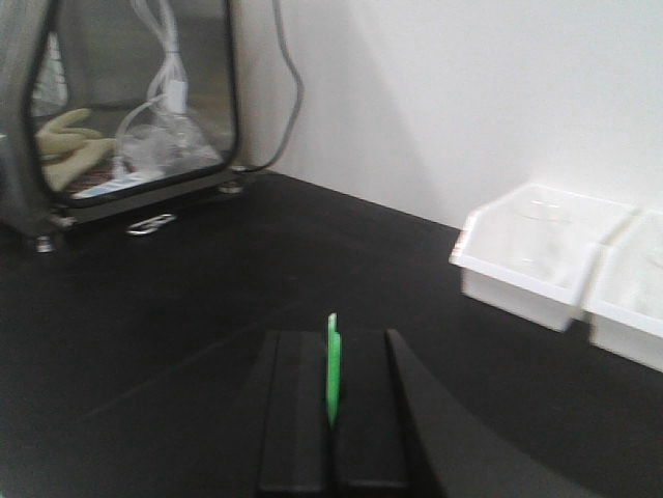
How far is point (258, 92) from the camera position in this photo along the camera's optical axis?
118.4 centimetres

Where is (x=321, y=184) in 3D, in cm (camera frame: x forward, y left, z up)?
(113.9, 2.1, 11.0)

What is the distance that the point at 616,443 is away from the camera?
47.2 cm

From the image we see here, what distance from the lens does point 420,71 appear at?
0.895 metres

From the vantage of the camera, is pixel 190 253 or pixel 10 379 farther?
pixel 190 253

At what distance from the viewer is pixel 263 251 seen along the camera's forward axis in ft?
2.727

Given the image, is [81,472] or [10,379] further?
[10,379]

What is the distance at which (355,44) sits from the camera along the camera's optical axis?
967 mm

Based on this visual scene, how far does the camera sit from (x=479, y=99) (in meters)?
0.838

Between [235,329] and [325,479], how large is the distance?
57.1cm

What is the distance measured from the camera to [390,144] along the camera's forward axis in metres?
0.984

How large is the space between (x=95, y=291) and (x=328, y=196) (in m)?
0.510

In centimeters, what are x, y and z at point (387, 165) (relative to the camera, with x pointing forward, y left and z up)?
(100.2, -11.1, 13.3)

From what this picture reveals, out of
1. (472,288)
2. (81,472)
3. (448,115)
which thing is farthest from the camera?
(448,115)

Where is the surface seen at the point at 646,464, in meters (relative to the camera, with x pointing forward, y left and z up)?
(0.449, -0.276, -0.202)

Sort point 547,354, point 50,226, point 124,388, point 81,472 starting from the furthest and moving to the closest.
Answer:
point 50,226
point 547,354
point 124,388
point 81,472

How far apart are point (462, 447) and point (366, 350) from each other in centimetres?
3.9

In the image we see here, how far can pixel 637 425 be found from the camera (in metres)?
0.491

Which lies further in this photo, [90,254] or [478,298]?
[90,254]

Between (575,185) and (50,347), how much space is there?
742 mm

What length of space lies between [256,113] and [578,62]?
0.717 metres

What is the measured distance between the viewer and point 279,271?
768 millimetres

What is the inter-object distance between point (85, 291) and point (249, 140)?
0.641m
